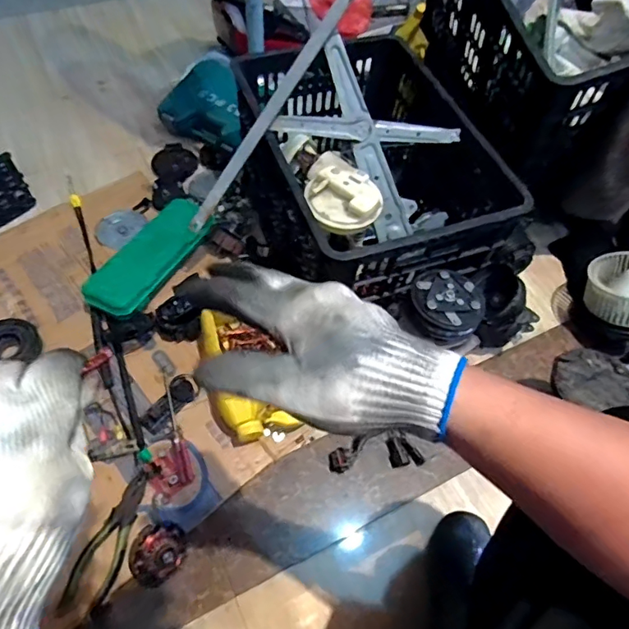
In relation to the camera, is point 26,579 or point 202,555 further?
point 202,555

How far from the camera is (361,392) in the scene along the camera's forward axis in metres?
0.254

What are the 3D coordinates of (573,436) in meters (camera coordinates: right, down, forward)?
(0.134, 0.063, 0.259)

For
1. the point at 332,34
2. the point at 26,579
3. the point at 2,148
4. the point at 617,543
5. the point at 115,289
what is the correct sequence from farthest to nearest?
the point at 2,148
the point at 115,289
the point at 332,34
the point at 617,543
the point at 26,579

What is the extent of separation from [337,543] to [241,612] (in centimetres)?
16.4

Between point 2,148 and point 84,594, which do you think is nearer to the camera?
point 84,594

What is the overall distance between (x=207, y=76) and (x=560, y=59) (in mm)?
764

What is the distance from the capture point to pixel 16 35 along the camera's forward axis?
1392 mm

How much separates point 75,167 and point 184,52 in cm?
48.3

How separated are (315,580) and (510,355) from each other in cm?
53.1

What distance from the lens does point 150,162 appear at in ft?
3.728

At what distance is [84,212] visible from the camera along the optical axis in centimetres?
102.9

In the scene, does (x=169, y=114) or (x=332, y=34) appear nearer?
(x=332, y=34)

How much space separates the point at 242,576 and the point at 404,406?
585mm

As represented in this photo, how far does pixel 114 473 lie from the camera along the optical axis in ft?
2.508

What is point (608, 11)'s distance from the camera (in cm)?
78.4

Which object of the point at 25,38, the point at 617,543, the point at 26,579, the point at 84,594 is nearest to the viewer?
the point at 26,579

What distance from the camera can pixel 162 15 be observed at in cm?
150.5

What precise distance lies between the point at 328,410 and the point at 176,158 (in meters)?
1.028

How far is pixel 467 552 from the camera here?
686 millimetres

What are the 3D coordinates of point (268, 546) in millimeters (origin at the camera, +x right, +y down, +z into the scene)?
(-69, 343, 736)

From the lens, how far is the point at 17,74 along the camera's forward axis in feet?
4.252

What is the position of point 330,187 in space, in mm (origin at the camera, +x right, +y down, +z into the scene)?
(25, -195, 766)
